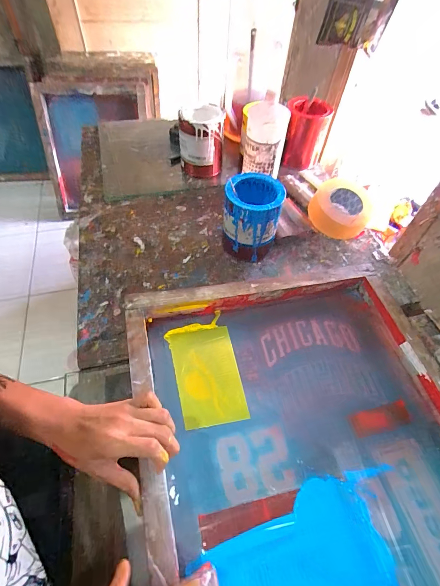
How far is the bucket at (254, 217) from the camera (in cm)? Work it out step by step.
Edge pixels: (253, 172), (253, 262)
Actual size ≈ 17.9 cm
Size in pixels = 262 - 172 = 90 px
Focal length ≈ 310 px
Distance from the camera = focal length × actual size / size in pixels = 310 × 17.9 / 90 = 61.7 cm
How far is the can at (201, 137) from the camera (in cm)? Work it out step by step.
Edge pixels: (202, 104), (202, 178)
Actual size ≈ 18.6 cm
Size in pixels = 178 - 104 = 74 px
Distance from the camera = focal length × actual size / size in pixels = 310 × 18.6 / 74 = 77.9 cm
